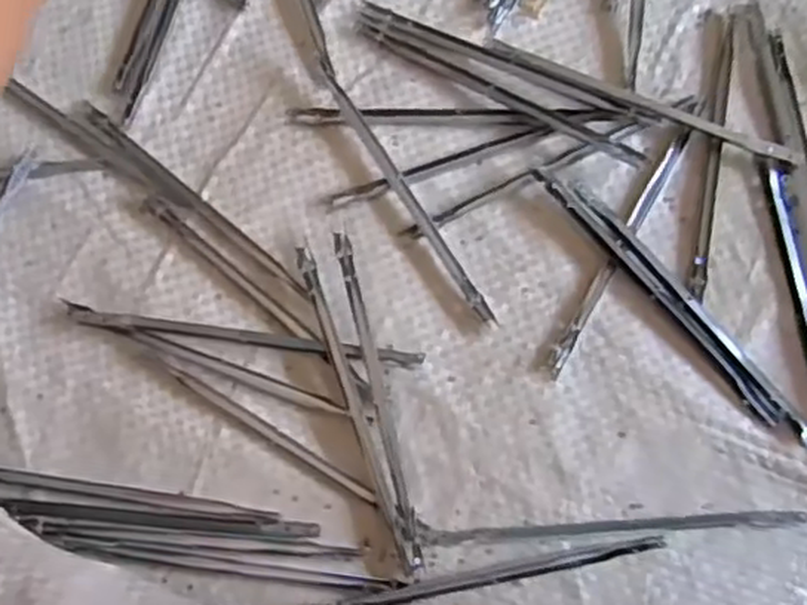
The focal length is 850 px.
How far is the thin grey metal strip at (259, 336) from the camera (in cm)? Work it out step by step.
Edge pixels: (69, 311), (420, 364)
True size ≈ 13.5 cm
Size in the image = sqrt((420 - 69)^2 + (364 - 311)^2) = 355 px
Distance = focal length * true size / size in the image = 850 * 13.5 / 355 = 32.3 cm
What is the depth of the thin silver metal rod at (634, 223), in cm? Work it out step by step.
Edge pixels: (694, 102), (551, 377)
True size ≈ 12.0 cm
Size in the image = sqrt((694 - 551)^2 + (377 - 102)^2) = 310 px
Distance = focal length * true size / size in the image = 850 * 12.0 / 310 = 32.9 cm
